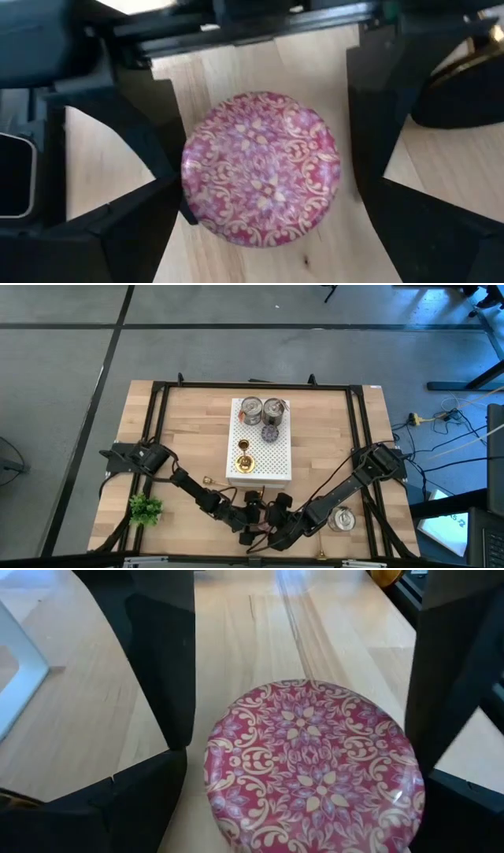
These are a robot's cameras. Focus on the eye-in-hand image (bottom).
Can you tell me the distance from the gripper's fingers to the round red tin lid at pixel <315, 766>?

Estimated at 38 millimetres.

